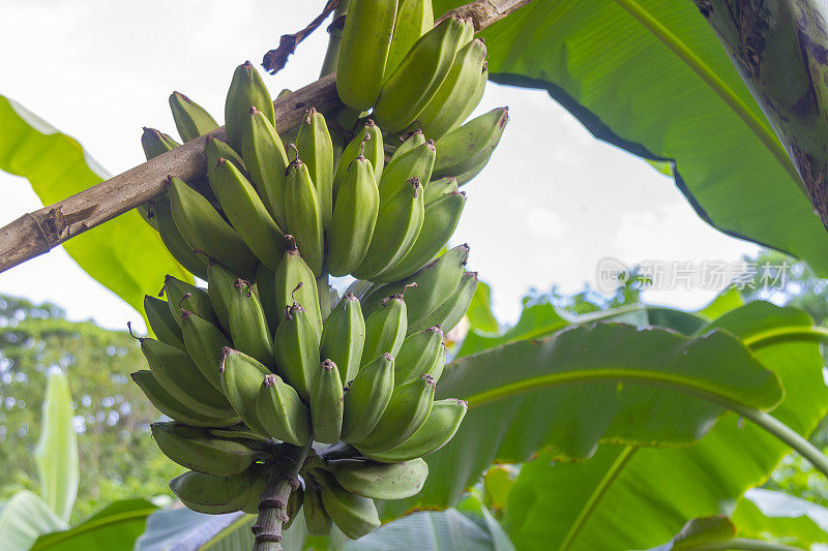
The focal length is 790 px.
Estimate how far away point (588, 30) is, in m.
1.333
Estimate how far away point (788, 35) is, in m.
0.781
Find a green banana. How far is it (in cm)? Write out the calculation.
Pixel: (304, 214)
Edges: (291, 144), (317, 276)
Size in the image = sqrt((317 - 291)^2 + (276 - 144)^2) = 135 px
Real size ≈ 13.7 cm
Depth = focal length * real size / size in the image = 790 * 13.7 / 135 = 80.2 cm
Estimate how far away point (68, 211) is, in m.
0.726
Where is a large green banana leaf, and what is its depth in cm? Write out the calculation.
Pixel: (588, 398)
Edges: (386, 503), (756, 361)
Size in the image = sqrt((756 - 386)^2 + (503 - 361)^2) = 396 px
Real size ≈ 67.7 cm
Depth = focal length * real size / size in the image = 790 * 67.7 / 396 = 135.1 cm
